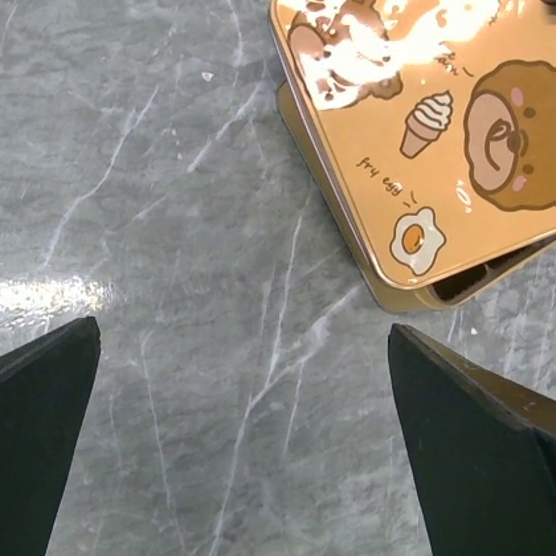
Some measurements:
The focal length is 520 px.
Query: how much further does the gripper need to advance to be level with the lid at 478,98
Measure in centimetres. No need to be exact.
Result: 16
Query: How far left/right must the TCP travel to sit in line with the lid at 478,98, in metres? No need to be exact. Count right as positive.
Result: 0.12
